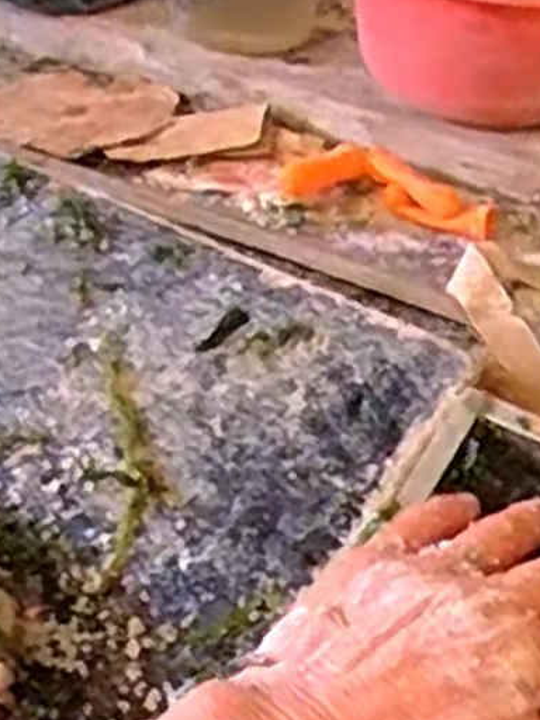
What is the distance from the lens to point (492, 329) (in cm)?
52.5

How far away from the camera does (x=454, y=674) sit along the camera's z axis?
329 millimetres

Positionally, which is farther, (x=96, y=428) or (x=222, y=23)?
(x=222, y=23)

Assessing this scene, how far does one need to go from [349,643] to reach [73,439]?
0.16 meters

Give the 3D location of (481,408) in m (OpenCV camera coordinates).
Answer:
(0.081, 0.018, 0.428)

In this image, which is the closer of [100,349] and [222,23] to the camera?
[100,349]

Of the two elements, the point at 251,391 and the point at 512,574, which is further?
the point at 251,391

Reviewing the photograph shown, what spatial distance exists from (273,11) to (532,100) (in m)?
0.19

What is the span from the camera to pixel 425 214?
0.59 meters

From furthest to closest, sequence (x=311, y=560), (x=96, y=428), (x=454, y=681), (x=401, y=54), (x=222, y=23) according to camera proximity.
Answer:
(x=222, y=23) → (x=401, y=54) → (x=96, y=428) → (x=311, y=560) → (x=454, y=681)

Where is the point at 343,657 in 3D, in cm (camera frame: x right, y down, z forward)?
(2.2, 9.0, 34.0)

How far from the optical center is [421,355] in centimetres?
45.6

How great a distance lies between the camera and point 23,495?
44.0 cm

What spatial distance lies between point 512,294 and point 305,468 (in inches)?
6.67

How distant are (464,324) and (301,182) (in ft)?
0.42

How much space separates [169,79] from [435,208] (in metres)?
0.21

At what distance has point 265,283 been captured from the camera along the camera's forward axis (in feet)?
1.61

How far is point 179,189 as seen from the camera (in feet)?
2.03

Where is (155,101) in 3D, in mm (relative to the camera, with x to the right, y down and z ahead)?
(-72, -161, 700)

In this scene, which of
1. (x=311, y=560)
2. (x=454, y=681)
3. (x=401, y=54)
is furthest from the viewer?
(x=401, y=54)

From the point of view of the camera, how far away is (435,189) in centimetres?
59.8

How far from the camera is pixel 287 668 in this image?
1.127 ft

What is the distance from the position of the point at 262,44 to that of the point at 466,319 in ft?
0.88
